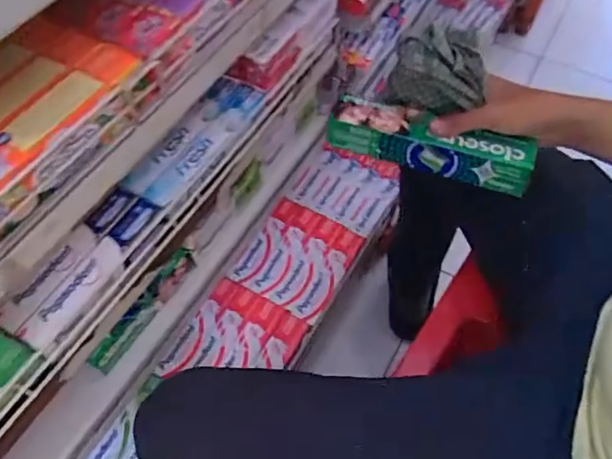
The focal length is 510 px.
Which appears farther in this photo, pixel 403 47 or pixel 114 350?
pixel 114 350

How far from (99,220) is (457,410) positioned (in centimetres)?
40.7

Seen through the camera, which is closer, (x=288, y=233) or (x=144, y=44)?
(x=144, y=44)

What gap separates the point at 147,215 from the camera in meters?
0.490

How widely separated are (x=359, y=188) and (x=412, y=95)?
1.652ft

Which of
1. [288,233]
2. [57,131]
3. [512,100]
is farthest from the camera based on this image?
[288,233]

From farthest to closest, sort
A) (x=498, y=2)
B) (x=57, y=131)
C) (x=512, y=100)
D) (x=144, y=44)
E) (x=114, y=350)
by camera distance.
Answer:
(x=498, y=2)
(x=114, y=350)
(x=512, y=100)
(x=144, y=44)
(x=57, y=131)

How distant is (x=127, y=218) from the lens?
1.621 feet

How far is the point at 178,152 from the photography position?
1.746 feet

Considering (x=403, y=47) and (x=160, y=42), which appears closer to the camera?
(x=160, y=42)

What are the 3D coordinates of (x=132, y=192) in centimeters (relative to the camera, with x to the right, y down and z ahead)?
(-17.2, -3.7, 50.6)

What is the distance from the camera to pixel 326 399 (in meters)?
0.518

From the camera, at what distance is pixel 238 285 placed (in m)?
0.907

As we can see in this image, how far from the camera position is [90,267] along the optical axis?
1.529 ft

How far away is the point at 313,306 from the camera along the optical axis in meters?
0.886

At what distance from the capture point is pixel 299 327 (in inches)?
34.28

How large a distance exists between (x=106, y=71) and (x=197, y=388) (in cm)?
30.4

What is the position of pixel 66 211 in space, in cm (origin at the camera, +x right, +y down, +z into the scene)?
(-17.8, -1.3, 37.8)

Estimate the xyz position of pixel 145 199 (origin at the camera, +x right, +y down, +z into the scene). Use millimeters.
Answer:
(-159, -30, 503)

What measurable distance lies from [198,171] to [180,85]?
112 millimetres

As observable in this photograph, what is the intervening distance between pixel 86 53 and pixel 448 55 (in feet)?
1.029

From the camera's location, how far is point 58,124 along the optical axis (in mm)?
340

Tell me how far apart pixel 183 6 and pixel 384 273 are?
81.2cm
